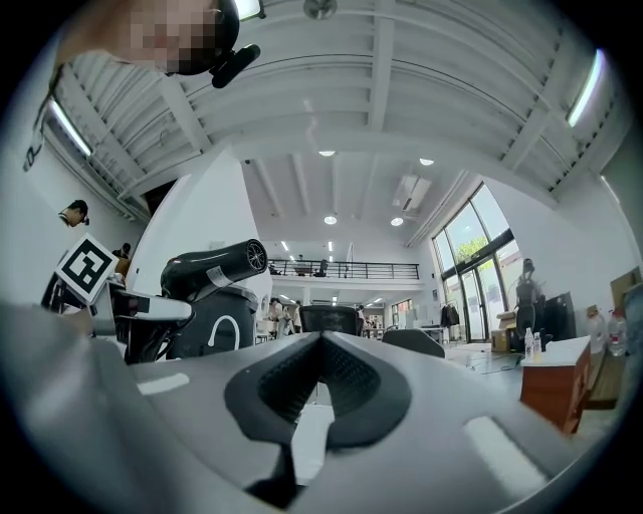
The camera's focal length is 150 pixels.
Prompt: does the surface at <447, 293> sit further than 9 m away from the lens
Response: no

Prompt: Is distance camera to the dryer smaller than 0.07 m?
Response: no

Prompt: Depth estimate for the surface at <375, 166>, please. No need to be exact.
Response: ~4.6 m

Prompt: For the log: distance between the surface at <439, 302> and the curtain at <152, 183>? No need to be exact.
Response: no curtain visible

